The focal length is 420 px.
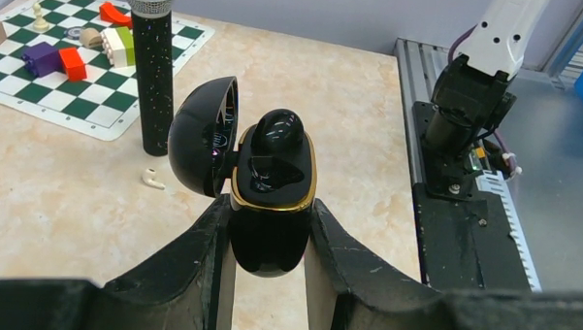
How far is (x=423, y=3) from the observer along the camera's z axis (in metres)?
0.772

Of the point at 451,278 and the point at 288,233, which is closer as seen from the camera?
the point at 288,233

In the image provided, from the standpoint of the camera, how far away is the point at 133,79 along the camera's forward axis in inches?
24.05

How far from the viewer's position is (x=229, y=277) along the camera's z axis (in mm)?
115

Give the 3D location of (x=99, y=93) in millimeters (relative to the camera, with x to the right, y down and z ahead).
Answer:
(-273, -101, 577)

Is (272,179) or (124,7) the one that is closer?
(272,179)

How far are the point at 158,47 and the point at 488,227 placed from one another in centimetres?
43.4

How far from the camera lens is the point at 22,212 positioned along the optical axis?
1.403 ft

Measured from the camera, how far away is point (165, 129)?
495mm

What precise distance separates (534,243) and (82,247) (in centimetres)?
51.5

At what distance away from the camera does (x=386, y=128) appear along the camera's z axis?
2.084 feet

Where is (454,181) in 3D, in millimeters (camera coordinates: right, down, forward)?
(213, 21, 562)

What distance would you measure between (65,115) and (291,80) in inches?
13.41

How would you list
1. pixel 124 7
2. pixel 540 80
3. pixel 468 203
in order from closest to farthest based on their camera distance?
1. pixel 468 203
2. pixel 124 7
3. pixel 540 80

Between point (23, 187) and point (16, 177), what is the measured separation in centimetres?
2.0

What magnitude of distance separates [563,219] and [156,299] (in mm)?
618

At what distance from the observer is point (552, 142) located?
67.5cm

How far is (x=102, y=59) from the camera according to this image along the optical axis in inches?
24.85

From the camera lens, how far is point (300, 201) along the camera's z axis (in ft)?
0.347

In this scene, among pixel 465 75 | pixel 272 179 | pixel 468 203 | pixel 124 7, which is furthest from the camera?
pixel 124 7

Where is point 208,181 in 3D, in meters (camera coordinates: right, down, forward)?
(-0.020, 0.004, 0.101)

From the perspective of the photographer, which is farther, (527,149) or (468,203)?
(527,149)

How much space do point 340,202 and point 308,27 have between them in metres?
0.447
